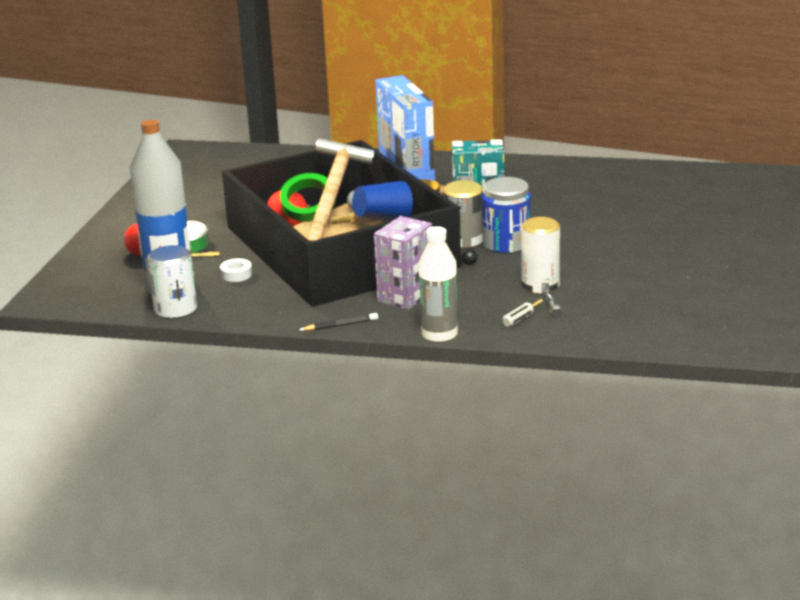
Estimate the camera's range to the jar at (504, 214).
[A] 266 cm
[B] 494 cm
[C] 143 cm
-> A
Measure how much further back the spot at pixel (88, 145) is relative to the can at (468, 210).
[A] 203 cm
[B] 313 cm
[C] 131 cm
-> B
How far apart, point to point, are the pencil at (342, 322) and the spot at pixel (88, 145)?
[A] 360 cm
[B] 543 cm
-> A
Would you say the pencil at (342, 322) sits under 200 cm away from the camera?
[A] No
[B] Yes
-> A
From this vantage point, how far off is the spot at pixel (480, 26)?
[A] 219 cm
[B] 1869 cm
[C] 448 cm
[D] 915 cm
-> C
